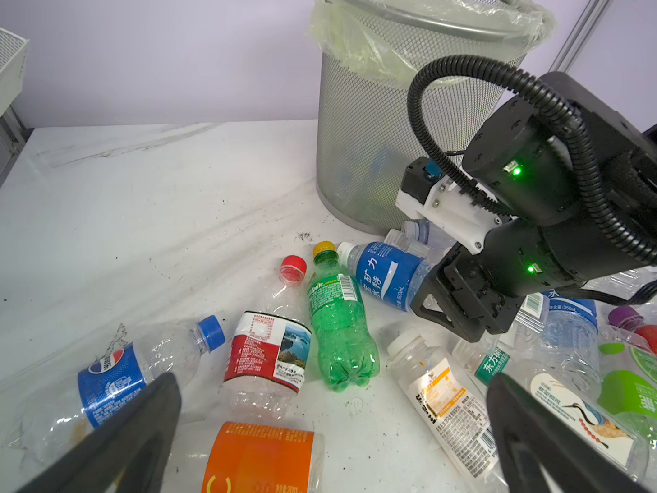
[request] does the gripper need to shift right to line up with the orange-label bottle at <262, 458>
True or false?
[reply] false
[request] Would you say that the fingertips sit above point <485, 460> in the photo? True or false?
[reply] true
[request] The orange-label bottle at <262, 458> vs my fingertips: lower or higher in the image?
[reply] lower
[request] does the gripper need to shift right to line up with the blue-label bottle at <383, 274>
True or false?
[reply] true
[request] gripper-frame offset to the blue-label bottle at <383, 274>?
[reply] 2.3 inches right, 5.1 inches down and 9.0 inches forward
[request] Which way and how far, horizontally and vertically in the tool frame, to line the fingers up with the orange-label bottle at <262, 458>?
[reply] 2.2 inches left and 6.7 inches down
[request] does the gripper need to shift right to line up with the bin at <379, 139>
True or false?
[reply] true
